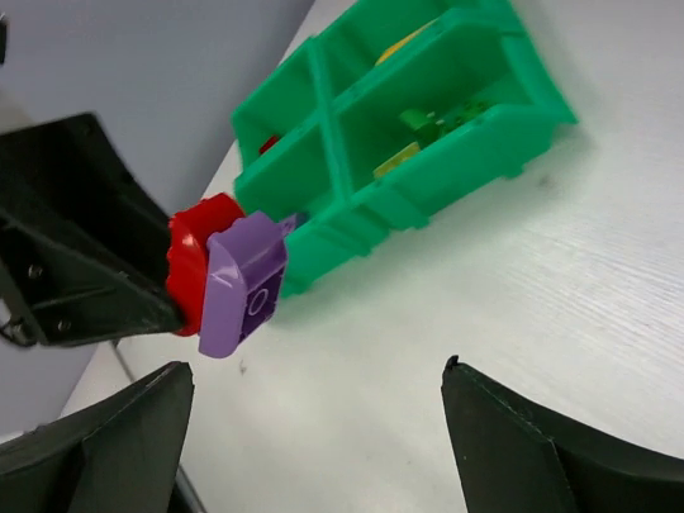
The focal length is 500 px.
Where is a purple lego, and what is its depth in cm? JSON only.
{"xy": [247, 253], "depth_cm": 19.6}
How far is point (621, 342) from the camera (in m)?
0.32
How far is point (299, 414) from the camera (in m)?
0.49
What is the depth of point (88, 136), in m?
0.25
